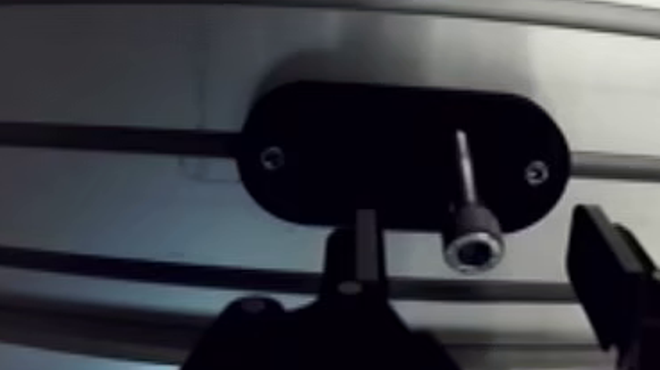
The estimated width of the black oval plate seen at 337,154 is 4 cm.
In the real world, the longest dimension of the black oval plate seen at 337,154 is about 10 cm.
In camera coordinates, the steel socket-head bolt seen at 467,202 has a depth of 18 cm.
